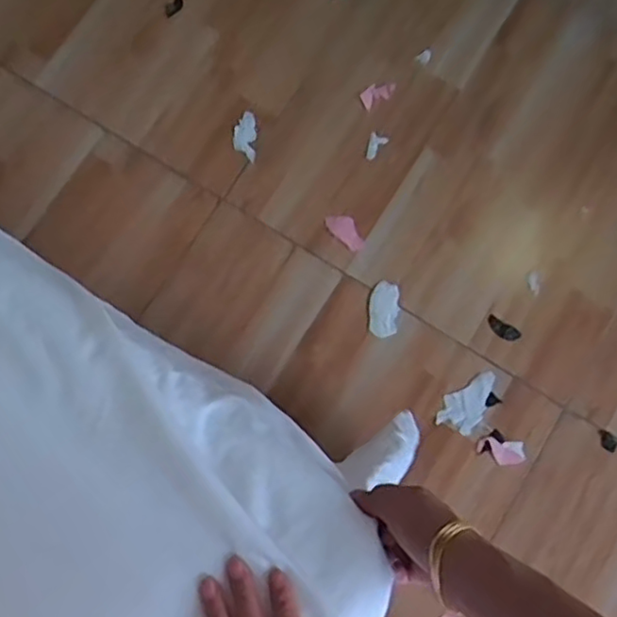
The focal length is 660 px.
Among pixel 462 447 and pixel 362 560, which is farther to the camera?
pixel 462 447

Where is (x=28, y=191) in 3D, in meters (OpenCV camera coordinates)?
(-0.475, -0.200, 1.111)

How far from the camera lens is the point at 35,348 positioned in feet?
1.528

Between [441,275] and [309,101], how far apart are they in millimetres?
409

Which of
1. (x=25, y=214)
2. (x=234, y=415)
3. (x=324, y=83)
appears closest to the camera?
(x=234, y=415)

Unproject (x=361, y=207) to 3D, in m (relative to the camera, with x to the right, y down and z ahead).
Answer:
(0.092, -0.176, 1.139)

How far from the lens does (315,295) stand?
3.446 feet

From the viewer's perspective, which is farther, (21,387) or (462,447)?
(462,447)

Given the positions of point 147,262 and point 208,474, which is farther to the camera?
point 147,262

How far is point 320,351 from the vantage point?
1032mm

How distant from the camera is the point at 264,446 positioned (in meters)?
0.474

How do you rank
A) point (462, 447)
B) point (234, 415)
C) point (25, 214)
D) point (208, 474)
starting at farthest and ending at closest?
point (25, 214), point (462, 447), point (234, 415), point (208, 474)

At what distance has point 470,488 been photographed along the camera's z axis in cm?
98.6

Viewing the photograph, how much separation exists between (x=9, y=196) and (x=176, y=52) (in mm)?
422

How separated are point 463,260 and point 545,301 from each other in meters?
0.145

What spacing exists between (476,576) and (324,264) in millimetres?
705

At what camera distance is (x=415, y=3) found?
1423 mm

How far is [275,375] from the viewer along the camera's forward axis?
40.53 inches

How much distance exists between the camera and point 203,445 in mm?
452

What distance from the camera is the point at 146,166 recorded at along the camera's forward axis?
3.690ft

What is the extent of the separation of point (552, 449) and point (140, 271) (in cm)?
70.4

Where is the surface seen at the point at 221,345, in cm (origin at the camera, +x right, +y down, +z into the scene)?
(-14.0, 5.9, 105.4)

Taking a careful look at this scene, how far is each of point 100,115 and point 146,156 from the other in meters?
0.158
